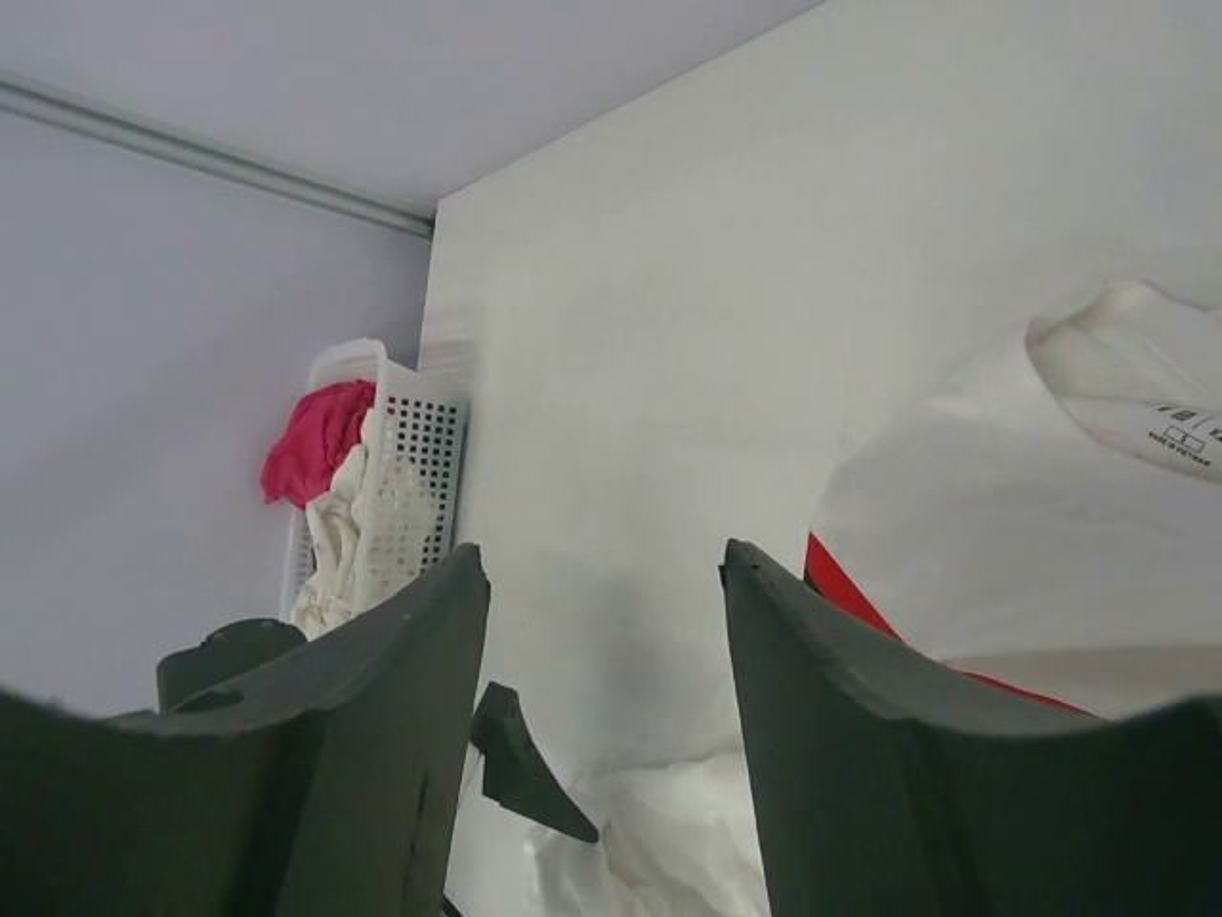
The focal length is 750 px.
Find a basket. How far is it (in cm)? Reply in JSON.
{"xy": [409, 488], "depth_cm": 69.4}
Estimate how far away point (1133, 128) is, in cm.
30.3
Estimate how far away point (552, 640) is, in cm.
59.3
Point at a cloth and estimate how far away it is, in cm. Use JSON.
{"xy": [319, 438], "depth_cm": 80.8}
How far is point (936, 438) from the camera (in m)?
0.278
